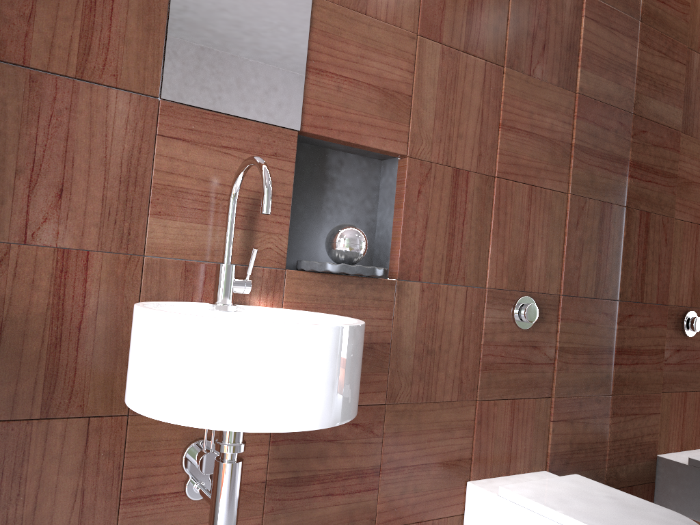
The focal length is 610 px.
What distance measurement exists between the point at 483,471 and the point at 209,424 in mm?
1069

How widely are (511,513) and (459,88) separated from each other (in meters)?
1.13

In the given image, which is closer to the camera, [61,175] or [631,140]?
[61,175]

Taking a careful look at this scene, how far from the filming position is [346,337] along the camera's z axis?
1.00m

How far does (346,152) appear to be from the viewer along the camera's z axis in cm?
160

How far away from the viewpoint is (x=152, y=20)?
121 centimetres

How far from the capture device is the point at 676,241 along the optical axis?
1892 mm

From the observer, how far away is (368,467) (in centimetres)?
151

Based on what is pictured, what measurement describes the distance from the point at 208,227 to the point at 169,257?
10 cm

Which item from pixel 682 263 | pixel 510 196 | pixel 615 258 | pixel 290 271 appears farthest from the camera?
pixel 615 258

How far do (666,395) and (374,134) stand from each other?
1.23m

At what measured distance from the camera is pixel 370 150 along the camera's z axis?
1.53 m

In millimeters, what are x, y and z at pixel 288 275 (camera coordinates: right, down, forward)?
(-141, 29, 1384)

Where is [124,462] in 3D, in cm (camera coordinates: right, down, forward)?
(-45, 40, 120)

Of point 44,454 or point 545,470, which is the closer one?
point 44,454

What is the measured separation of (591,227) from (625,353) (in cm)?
44

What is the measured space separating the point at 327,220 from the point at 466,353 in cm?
54

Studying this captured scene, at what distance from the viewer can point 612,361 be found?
2.02 metres

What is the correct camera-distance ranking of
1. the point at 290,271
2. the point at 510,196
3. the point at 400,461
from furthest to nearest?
the point at 510,196, the point at 400,461, the point at 290,271

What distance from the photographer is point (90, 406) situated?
116cm

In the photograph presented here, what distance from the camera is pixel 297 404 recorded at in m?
0.94

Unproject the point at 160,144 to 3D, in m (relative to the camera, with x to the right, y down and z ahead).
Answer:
(-0.38, -0.24, 1.22)

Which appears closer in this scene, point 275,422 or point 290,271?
point 275,422
